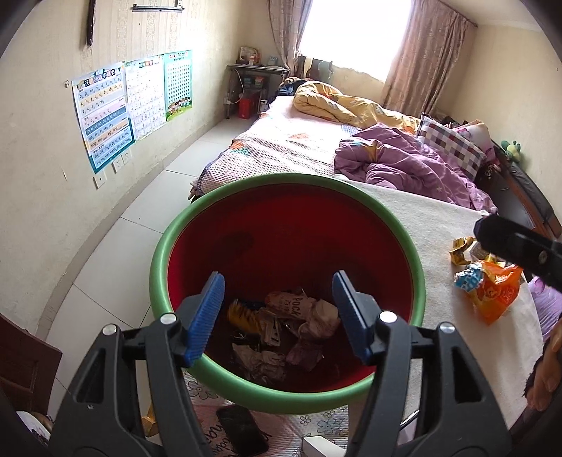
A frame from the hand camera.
- what is distance of point (244, 322) to the camera
- 0.298 m
- what is distance of point (383, 63) to the camera
- 1.975 m
- what is distance of point (111, 240) to the camera
- 1.081 m
- what is distance of point (240, 344) to the camera
- 0.278 m
- what is distance of point (183, 182) to the camera
- 1.556 m
- what is distance of point (273, 56) to the camera
- 2.231 m
- Let me know the depth of point (243, 281).
- 0.320 m
